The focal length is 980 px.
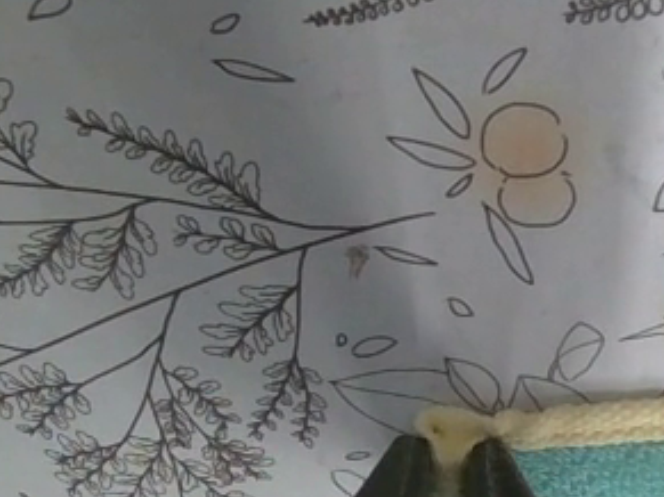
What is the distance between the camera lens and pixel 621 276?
12.7 cm

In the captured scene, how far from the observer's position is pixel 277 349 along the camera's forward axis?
143mm

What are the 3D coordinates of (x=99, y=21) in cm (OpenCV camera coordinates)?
(-2.6, -2.6, 12.1)

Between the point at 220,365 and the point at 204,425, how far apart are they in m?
0.013

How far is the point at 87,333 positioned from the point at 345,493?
0.154 ft

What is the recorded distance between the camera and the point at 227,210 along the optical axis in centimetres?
13.2

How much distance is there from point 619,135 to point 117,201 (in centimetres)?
6.5

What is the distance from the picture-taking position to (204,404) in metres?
0.151

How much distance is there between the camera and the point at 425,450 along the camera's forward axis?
0.440ft

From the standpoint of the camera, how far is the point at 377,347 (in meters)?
0.140

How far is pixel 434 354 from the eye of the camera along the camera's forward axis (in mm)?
139

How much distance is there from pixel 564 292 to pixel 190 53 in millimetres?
57

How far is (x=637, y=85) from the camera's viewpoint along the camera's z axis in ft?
0.373

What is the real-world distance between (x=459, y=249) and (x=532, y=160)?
0.016 meters

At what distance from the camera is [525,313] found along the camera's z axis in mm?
133

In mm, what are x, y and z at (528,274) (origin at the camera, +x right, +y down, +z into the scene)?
(27, 4, 130)

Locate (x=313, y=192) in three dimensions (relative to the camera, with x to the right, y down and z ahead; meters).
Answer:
(-0.002, -0.007, 0.129)
